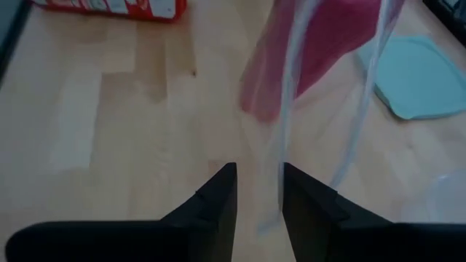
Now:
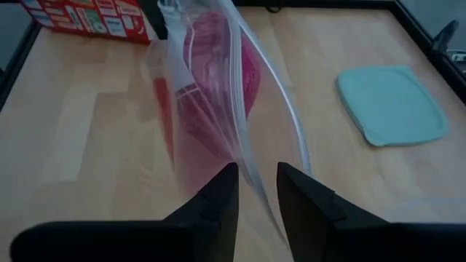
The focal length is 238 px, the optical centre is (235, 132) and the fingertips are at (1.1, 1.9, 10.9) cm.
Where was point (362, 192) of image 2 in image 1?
[393, 167]
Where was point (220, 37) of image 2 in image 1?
out of view
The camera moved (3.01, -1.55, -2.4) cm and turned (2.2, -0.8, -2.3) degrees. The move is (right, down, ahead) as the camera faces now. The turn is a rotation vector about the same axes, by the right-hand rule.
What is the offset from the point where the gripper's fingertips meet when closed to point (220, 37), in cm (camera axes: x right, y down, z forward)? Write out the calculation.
In image 1: out of view, so can't triangulate
Depth ≈ 11.5 cm
Right of the camera = (x − centre x) × depth / focal length = (220 − 235) × 11.5 / 238 = -0.7 cm
Down from the camera = (y − centre y) × depth / focal length = (37 − 132) × 11.5 / 238 = -4.6 cm
Offset = (right, down, depth) − fingertips = (-0.7, -4.6, 11.5) − (1.1, 1.9, 10.9) = (-1.8, -6.5, 0.6) cm
Between the fingers? no
